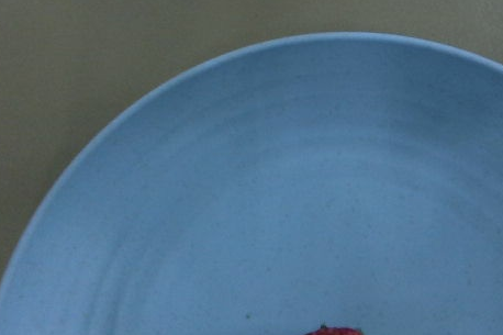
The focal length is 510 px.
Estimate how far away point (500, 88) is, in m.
0.161
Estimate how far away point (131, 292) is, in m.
0.170
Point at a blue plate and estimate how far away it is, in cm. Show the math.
Position in the image: (393, 187)
Edge pixels: (315, 35), (315, 327)
Apparent span = 327 - 35 = 292 px
Actual span: about 9.8 cm
Depth = focal length * actual span / apparent span = 510 * 9.8 / 292 = 17.1 cm
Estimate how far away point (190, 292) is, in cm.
17.3
